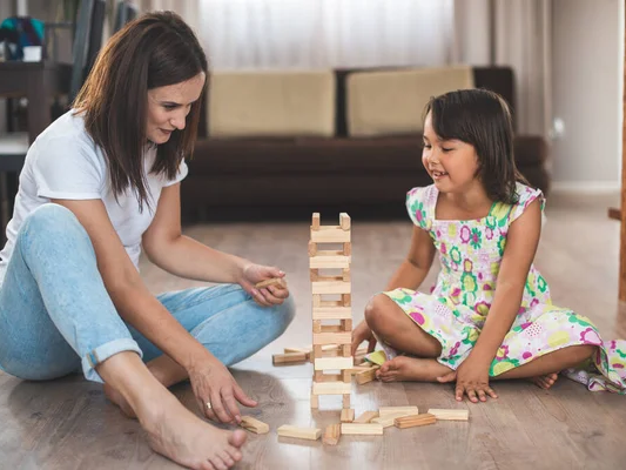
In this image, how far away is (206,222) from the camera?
4.58 meters

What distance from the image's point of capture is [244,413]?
1.68 meters

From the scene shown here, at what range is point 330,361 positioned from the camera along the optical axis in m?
1.60

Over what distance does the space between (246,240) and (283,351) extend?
186cm

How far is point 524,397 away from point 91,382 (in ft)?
2.68

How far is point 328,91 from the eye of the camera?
4937 millimetres

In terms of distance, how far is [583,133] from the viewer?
212 inches

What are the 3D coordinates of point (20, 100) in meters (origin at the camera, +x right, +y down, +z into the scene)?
(-1.50, -0.69, 5.02)

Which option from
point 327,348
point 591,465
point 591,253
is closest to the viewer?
point 591,465

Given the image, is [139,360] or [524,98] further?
[524,98]

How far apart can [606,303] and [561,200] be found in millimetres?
2593

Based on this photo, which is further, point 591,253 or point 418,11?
point 418,11

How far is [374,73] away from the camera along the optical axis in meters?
4.95

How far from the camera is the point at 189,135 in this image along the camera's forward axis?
177 cm

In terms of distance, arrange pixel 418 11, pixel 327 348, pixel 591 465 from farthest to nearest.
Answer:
pixel 418 11
pixel 327 348
pixel 591 465

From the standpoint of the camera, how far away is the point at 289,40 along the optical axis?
5302 millimetres

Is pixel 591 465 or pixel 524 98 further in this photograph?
pixel 524 98

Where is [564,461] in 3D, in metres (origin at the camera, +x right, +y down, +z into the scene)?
(0.37, 0.33, 1.43)

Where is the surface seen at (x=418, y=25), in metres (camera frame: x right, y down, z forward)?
(0.57, -1.14, 5.27)

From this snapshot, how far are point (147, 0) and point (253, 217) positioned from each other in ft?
4.62

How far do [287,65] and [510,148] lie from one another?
3561 millimetres

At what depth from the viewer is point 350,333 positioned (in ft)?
5.26

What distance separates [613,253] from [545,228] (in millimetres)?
641
